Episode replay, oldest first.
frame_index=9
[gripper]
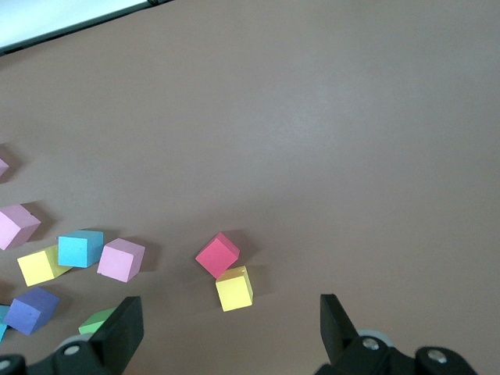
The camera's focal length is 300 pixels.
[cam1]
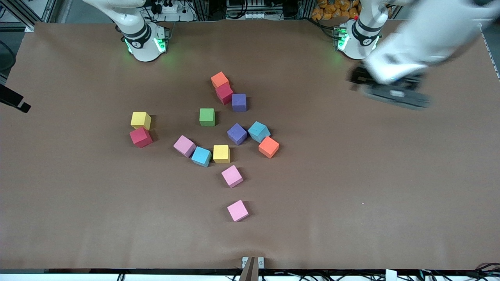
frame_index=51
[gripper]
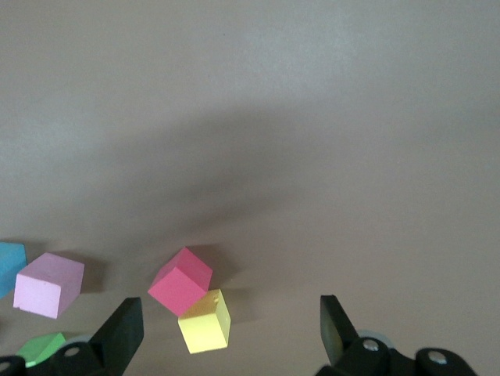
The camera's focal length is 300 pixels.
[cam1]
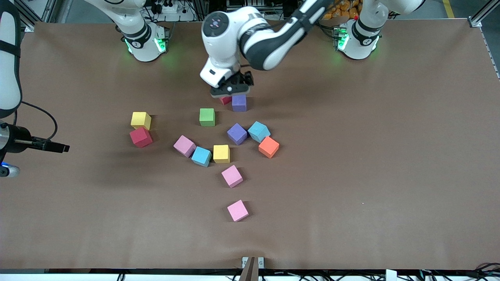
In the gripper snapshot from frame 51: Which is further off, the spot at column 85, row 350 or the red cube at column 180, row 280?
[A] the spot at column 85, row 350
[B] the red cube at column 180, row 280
B
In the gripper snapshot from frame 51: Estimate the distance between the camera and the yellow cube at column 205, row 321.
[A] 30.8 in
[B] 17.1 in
B
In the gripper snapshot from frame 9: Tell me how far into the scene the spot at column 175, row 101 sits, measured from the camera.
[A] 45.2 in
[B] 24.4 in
B
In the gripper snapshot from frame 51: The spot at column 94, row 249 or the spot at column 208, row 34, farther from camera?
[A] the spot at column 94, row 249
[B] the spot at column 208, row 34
A
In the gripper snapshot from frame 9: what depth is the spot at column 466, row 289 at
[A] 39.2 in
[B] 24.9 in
B
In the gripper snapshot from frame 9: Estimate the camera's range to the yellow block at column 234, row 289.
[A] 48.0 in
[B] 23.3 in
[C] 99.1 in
B
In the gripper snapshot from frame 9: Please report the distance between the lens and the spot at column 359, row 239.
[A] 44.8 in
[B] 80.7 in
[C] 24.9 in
C
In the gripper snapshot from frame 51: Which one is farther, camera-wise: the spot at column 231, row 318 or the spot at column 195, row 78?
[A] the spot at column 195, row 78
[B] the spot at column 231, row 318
B
